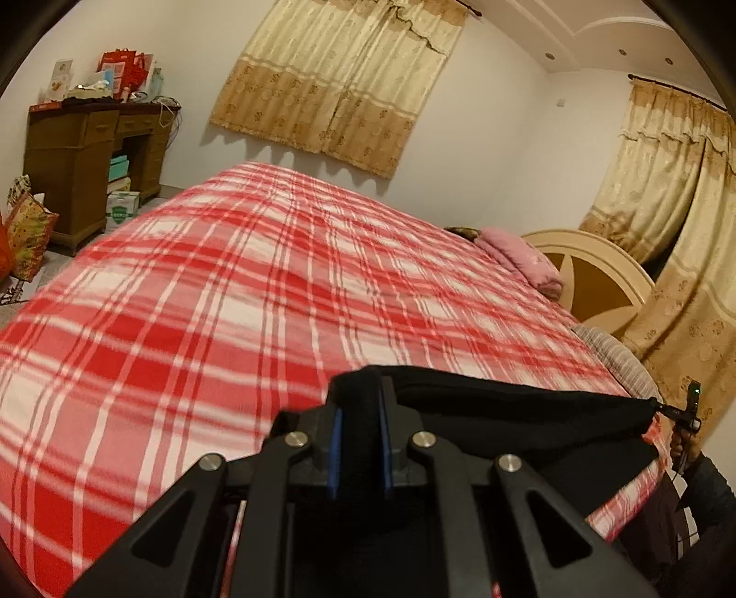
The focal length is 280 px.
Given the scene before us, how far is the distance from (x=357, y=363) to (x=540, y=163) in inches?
99.56

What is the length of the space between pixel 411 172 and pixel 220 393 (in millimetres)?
2398

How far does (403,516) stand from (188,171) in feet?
8.20

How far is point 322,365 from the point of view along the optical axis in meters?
0.27

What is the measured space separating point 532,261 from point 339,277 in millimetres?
1393

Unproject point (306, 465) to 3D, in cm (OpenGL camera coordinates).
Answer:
(-1.5, -4.3, -7.2)

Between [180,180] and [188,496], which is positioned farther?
[180,180]

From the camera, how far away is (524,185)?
1961 millimetres

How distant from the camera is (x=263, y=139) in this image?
177.9 cm

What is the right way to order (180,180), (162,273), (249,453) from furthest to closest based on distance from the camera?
(180,180) > (162,273) > (249,453)

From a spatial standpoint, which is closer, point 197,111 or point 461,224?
point 197,111

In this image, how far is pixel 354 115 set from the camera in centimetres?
175.6

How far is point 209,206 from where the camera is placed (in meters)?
0.44

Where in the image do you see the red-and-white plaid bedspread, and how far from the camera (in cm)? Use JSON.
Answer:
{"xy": [230, 285], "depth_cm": 28.6}

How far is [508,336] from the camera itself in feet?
1.93

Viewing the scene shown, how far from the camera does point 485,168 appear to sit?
2176 millimetres

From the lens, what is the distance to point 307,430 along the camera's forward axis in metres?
0.09

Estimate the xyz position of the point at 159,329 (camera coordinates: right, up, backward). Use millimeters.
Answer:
(-167, -13, -192)
